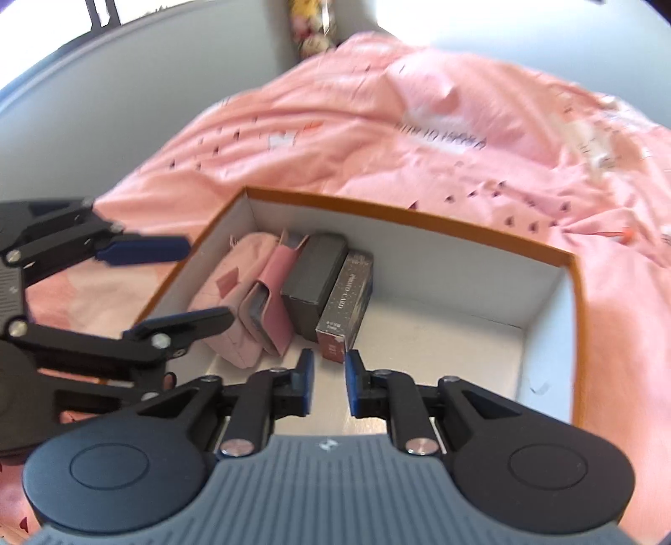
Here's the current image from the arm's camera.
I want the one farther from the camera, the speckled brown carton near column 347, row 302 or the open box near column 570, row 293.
the speckled brown carton
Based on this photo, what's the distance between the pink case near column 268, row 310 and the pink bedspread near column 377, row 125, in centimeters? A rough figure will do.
approximately 42 centimeters
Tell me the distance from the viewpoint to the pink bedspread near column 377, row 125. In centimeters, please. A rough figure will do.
approximately 50 centimeters
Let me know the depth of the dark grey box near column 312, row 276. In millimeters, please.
approximately 253 millimeters
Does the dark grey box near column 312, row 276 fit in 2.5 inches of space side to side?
yep
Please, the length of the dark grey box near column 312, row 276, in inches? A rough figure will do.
approximately 4 inches
